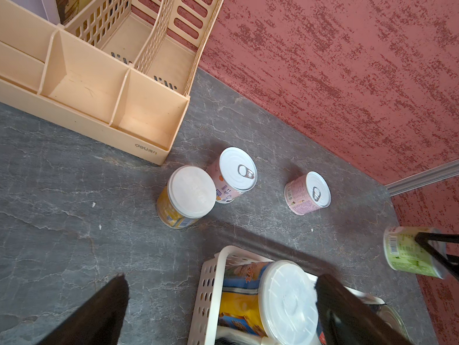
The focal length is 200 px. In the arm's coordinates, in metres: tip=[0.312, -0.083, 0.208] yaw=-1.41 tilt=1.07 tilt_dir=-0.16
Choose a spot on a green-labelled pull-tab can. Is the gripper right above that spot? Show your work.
Green-labelled pull-tab can: pixel (409, 253)
Spot straight below the gripper: (142, 289)
Gap right in the picture ≈ 0.382 m
Gap up in the picture ≈ 0.045 m
Picture right, in the arm's axes = (cos(yaw), sin(yaw)) = (cos(-1.41), sin(-1.41)) = (0.160, -0.987)
Picture up, in the arm's axes = (-sin(yaw), cos(yaw)) = (0.987, 0.160)
Move = gap right * picture right + gap up * picture up = 0.382 * (0.160, -0.987) + 0.045 * (0.987, 0.160) = (0.106, -0.370) m
Target = tip + move = (0.312, -0.083) + (0.106, -0.370) = (0.418, -0.453) m
Distance to move = sqrt(0.106^2 + (-0.370)^2) = 0.385 m
Lined up (within 0.02 m)? 0.385 >= 0.02, so no
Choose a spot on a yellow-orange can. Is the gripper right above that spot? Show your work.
Yellow-orange can: pixel (186, 196)
Spot straight below the gripper: (142, 289)
Gap right in the picture ≈ 0.021 m
Gap up in the picture ≈ 0.094 m
Picture right, in the arm's axes = (cos(yaw), sin(yaw)) = (cos(-1.41), sin(-1.41)) = (0.160, -0.987)
Picture up, in the arm's axes = (-sin(yaw), cos(yaw)) = (0.987, 0.160)
Move = gap right * picture right + gap up * picture up = 0.021 * (0.160, -0.987) + 0.094 * (0.987, 0.160) = (0.096, -0.006) m
Target = tip + move = (0.312, -0.083) + (0.096, -0.006) = (0.408, -0.089) m
Distance to move = sqrt(0.096^2 + (-0.006)^2) = 0.096 m
Lined up (within 0.02 m)? 0.096 >= 0.02, so no
